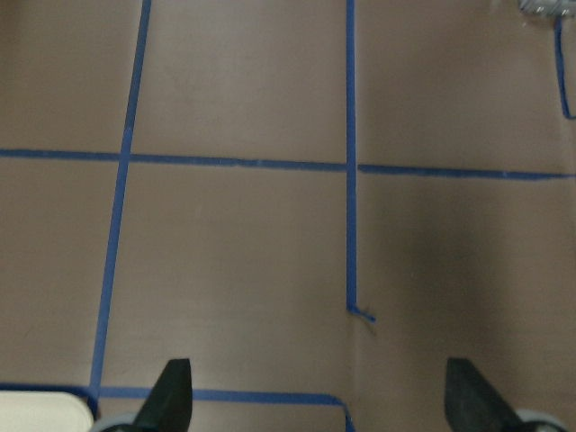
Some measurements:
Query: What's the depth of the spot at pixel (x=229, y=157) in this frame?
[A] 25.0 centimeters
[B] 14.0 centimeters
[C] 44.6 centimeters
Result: C
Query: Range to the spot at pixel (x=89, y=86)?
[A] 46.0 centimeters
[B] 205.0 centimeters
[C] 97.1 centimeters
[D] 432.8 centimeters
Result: A
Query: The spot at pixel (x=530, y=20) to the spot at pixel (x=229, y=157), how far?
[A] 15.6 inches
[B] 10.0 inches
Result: A
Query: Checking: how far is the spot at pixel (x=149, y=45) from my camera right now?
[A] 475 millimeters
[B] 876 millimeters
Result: A
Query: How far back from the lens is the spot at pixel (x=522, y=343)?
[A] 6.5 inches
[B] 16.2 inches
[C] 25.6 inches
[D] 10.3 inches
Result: B
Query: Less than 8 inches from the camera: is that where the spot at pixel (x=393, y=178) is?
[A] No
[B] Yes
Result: A
